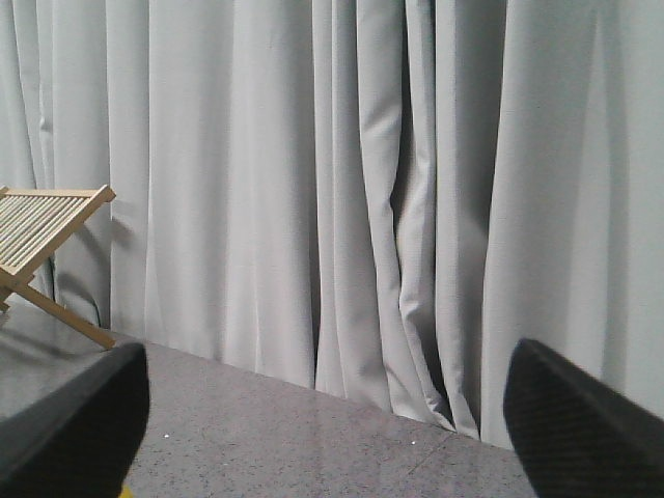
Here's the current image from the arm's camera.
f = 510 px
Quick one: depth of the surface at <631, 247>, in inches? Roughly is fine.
19

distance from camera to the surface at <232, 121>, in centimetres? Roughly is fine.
77

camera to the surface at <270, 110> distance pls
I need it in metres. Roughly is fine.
0.68

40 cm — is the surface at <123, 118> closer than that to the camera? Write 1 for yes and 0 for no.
0

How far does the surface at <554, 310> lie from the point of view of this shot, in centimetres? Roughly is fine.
51

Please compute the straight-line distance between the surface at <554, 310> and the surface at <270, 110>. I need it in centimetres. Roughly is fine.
43

